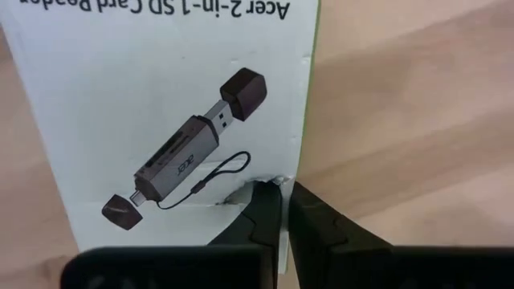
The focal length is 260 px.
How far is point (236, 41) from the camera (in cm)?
6.7
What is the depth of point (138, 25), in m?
0.065
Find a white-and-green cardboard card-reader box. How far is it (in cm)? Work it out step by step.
Position in the image: (165, 79)
Endpoints: (38, 125), (302, 125)
Span in the image = 302 - 38 = 264 px
Physical span ≈ 7.8 cm
Distance from the camera = focal length · physical span / span in the image = 260 · 7.8 / 264 = 7.7 cm
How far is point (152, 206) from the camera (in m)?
0.088
